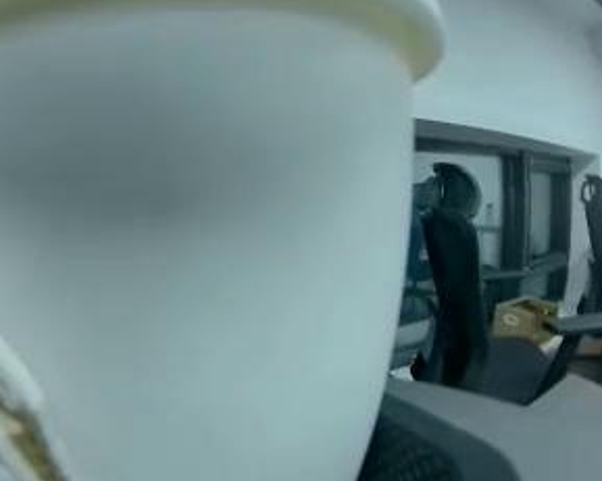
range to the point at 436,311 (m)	1.135
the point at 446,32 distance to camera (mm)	1379
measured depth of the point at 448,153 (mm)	1849
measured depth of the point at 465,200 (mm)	939
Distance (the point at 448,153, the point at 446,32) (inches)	26.9
